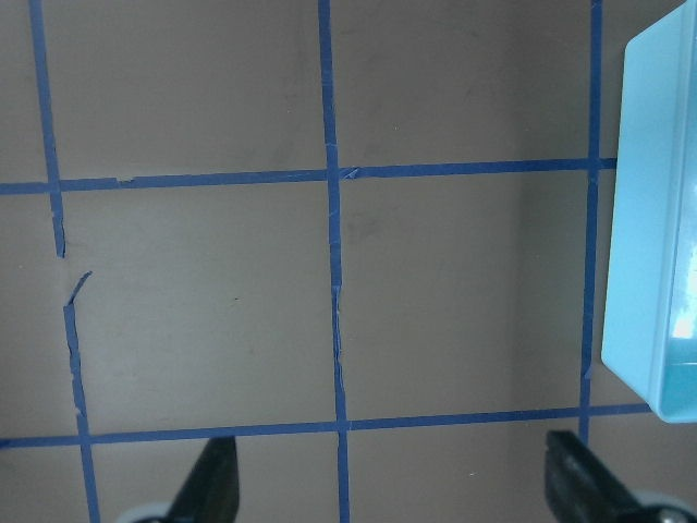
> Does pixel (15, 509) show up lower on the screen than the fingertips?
Yes.
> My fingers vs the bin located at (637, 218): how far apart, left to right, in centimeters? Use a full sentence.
The off-center distance of the bin located at (637, 218) from the gripper centerline is 22.7 cm to the right.
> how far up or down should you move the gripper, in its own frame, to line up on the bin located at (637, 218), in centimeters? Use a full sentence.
In the gripper's own frame, the vertical correction needed to align with the bin located at (637, 218) is 6.4 cm up.
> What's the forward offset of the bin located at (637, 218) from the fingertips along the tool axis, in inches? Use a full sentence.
The fingertips would come level with the bin located at (637, 218) after a forward move of 10.7 in.
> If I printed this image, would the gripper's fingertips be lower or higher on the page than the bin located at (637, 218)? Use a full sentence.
The gripper's fingertips are lower in the image.
